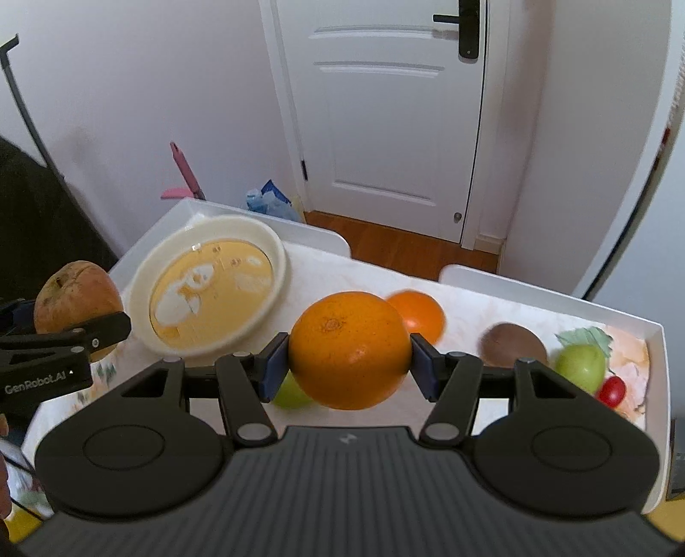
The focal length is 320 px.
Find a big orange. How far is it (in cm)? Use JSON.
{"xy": [349, 349], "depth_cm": 11.3}
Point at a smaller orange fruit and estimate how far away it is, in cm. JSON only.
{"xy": [422, 315], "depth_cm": 25.7}
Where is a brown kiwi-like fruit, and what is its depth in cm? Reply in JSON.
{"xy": [512, 343], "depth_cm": 24.1}
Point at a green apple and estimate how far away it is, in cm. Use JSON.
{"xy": [580, 366], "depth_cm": 20.4}
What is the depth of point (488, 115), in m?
0.916
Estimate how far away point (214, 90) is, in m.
0.903
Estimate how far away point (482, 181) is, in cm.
111.2
